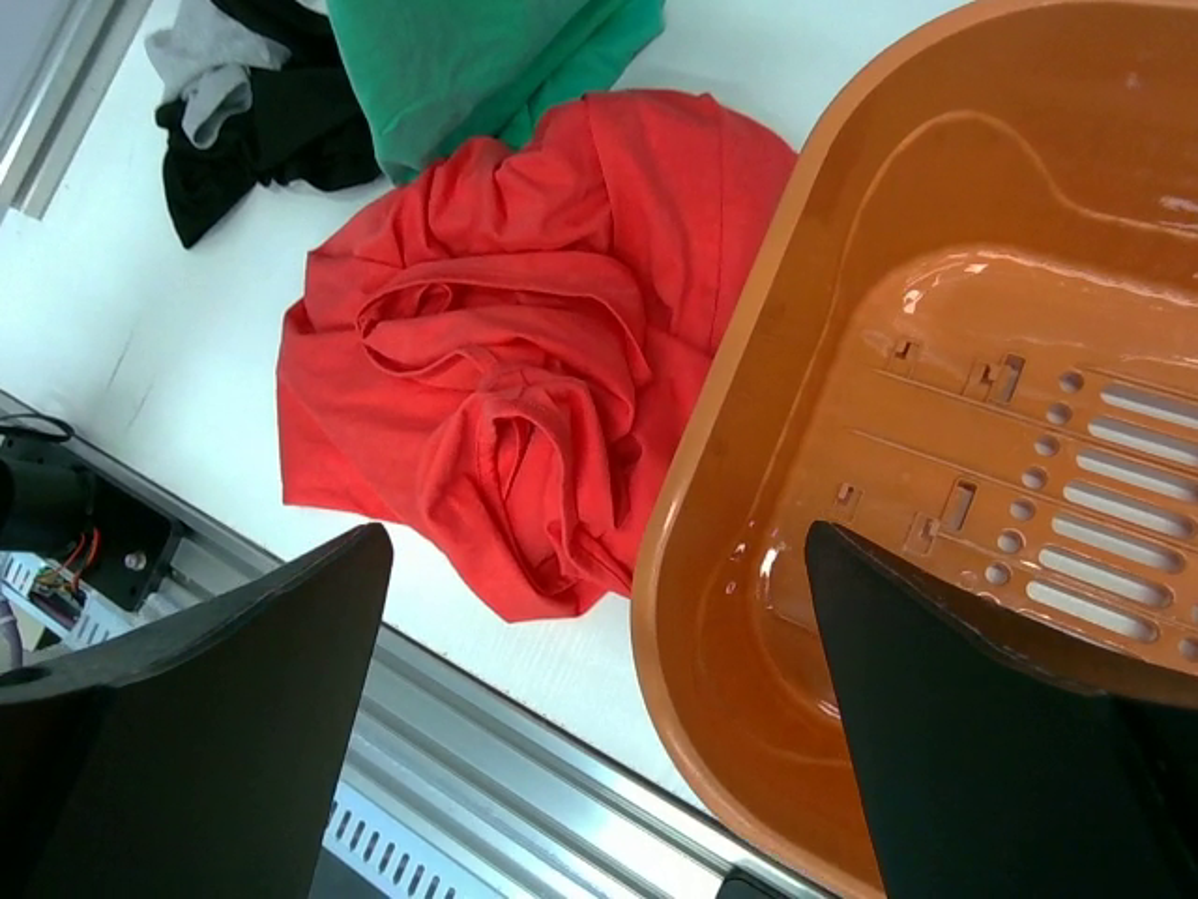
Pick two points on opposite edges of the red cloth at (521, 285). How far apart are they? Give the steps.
Physical size ≈ 23.8 cm
Edges: (426, 534), (594, 97)
Apparent size = sqrt((594 - 426)^2 + (534 - 97)^2) = 468 px
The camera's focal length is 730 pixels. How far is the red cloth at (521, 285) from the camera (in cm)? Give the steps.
Depth = focal length * physical size / apparent size = 730 * 23.8 / 468 = 37.1 cm
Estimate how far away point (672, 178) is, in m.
0.384
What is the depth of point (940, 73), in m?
0.240
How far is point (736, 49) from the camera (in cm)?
44.0
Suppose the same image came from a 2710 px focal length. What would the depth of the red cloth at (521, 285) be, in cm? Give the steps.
Depth = focal length * physical size / apparent size = 2710 * 23.8 / 468 = 137.8 cm
